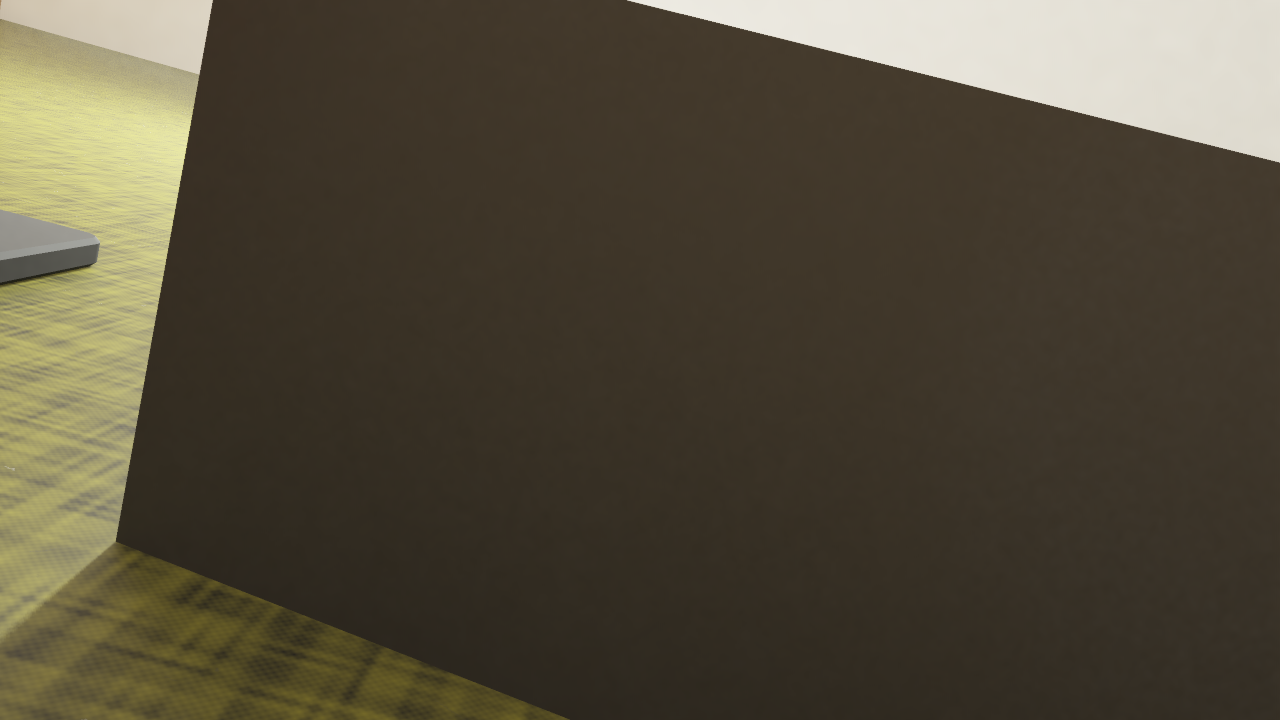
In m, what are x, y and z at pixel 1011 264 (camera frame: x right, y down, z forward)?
(0.056, -0.014, 0.144)

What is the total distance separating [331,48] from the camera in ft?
0.54

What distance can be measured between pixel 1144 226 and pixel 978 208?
2.3 cm

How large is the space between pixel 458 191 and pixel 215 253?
0.05m

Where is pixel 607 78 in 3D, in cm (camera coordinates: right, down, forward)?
(-0.5, -4.5, 15.3)

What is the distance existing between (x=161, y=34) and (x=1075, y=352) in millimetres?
4001

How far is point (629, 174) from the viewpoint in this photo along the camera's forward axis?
0.507ft

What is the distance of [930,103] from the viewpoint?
0.14 meters

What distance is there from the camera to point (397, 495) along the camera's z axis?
0.17m

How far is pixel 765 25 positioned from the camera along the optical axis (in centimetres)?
346.1

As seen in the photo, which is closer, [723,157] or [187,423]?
[723,157]

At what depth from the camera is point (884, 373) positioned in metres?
0.15

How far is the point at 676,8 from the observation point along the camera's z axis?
3456mm

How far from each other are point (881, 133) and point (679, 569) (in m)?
0.08

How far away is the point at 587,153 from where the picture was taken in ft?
0.51

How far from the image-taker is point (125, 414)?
0.25 meters

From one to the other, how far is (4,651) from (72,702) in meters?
0.02

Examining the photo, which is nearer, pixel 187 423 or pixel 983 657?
pixel 983 657

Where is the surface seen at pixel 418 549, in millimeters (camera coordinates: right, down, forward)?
(-40, 34, 172)
